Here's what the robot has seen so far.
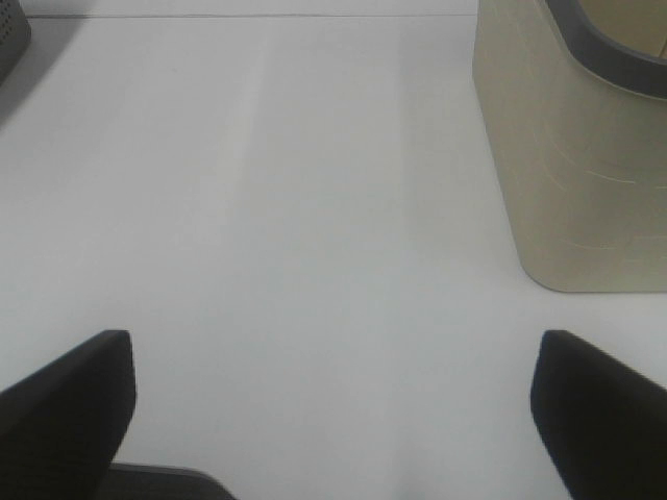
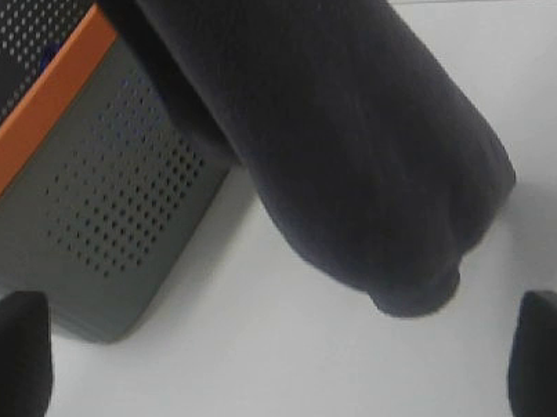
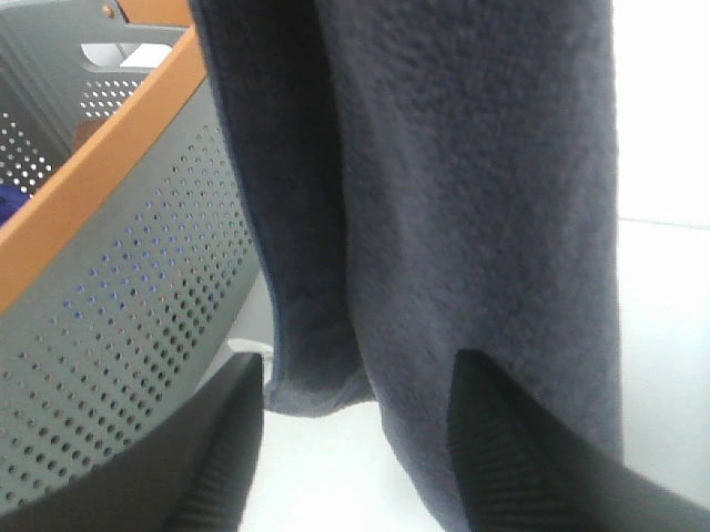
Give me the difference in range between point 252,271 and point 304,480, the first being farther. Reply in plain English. It's 0.111 m deeper.
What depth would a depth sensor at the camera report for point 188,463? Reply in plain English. Around 0.075 m.
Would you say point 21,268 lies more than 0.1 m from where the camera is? Yep.
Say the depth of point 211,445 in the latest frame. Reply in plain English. Maybe 0.082 m.
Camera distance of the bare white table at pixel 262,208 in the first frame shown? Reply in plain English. Looks like 0.476 m.
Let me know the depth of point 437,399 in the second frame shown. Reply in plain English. Estimated at 0.413 m.
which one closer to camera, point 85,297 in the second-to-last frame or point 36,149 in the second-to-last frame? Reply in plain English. Point 36,149 in the second-to-last frame is closer to the camera.
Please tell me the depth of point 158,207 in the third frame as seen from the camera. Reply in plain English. The camera is 0.322 m from point 158,207 in the third frame.
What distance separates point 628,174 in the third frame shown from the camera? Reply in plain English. That's 0.441 m.
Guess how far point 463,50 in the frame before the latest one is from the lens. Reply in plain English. Its depth is about 0.555 m.
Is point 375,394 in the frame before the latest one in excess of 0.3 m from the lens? Yep.
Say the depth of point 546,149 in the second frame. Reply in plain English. Estimated at 0.468 m.
